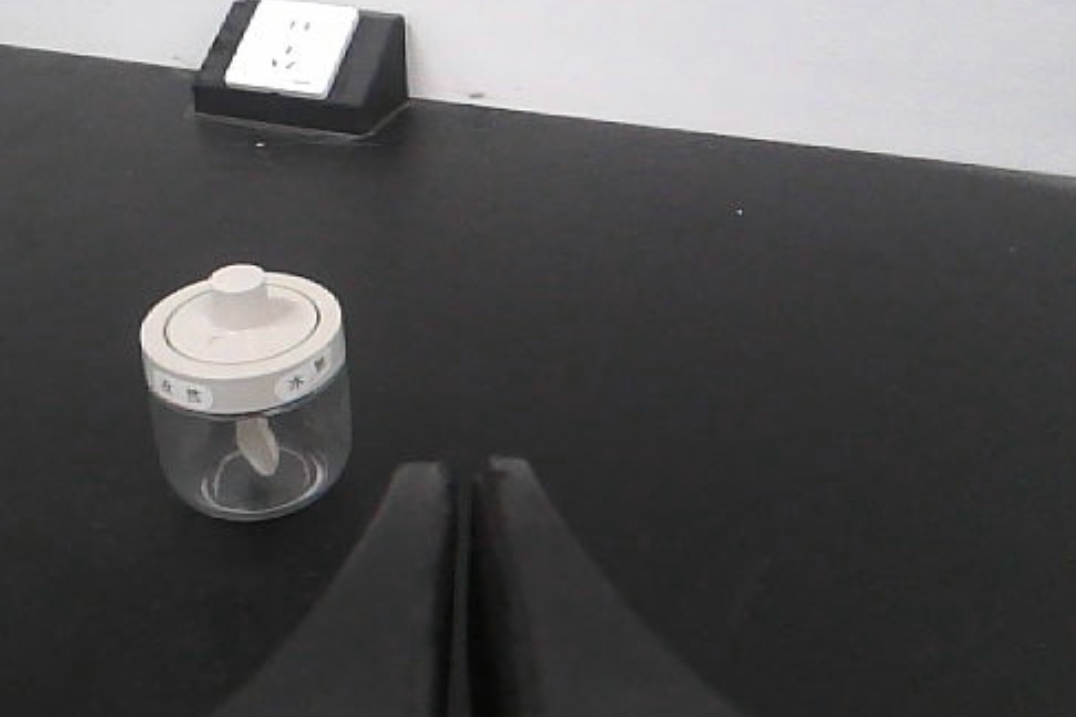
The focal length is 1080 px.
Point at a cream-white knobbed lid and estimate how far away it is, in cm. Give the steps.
Position in the image: (246, 339)
Edge pixels: (143, 348), (341, 329)
Span in pixels = √((341 - 143)² + (348 - 329)²) = 199 px
Actual span ≈ 7.7 cm
Depth = focal length · actual span / span in pixels = 1080 · 7.7 / 199 = 41.8 cm
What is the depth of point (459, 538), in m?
0.108
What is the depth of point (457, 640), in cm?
9.8
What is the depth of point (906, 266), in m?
0.634
